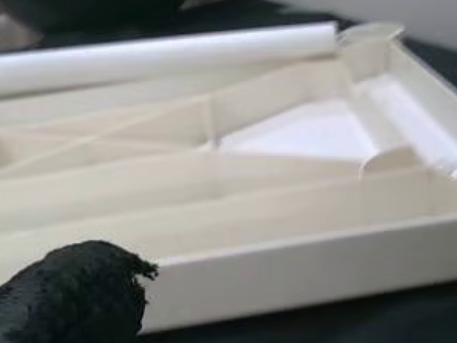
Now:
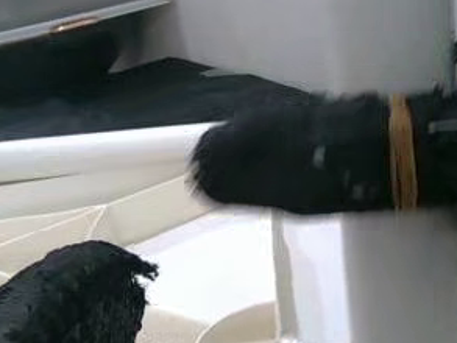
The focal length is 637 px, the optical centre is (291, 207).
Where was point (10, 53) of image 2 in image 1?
out of view
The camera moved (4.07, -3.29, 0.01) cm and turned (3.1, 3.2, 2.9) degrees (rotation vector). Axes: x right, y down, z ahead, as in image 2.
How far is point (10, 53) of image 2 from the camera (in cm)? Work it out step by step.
Same point in image 1: out of view, so can't triangulate
Estimated depth ≈ 73.7 cm
